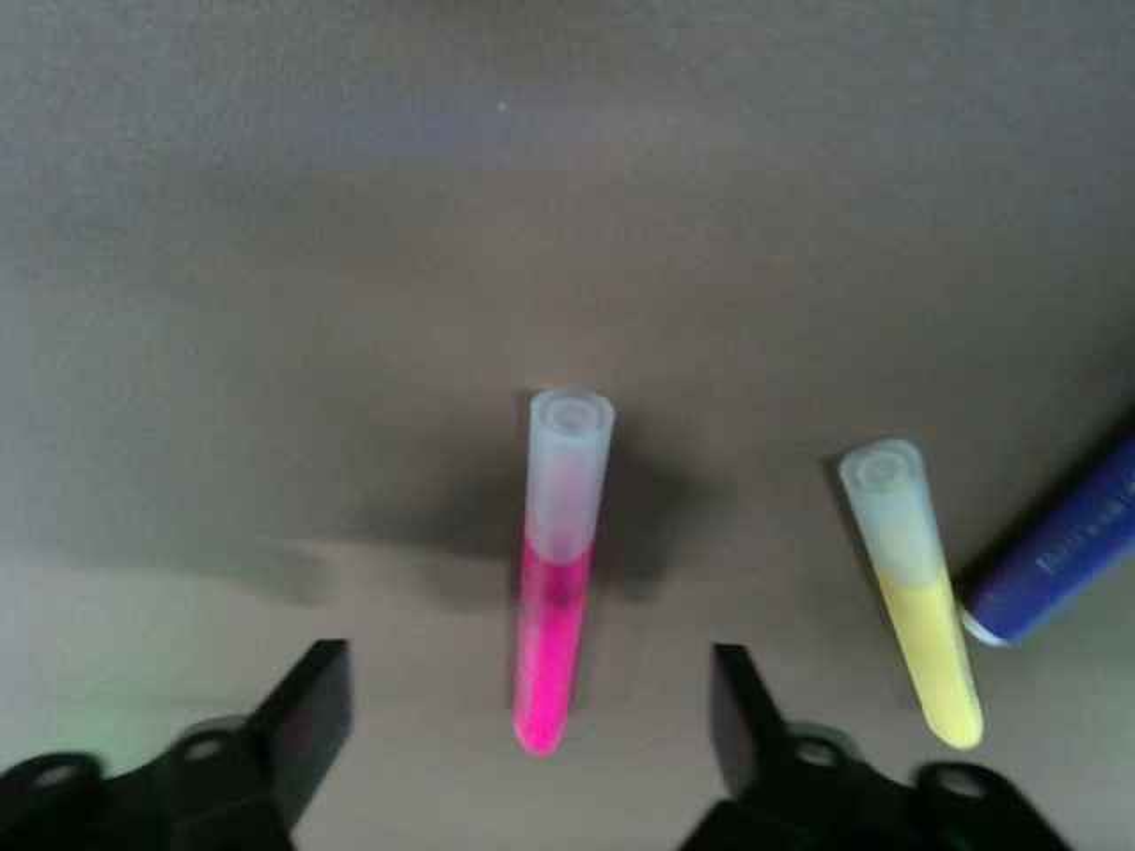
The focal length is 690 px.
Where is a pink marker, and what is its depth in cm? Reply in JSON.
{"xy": [557, 569], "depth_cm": 15.0}
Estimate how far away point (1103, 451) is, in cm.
14.2
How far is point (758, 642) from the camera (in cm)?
19.3
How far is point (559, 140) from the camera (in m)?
0.100
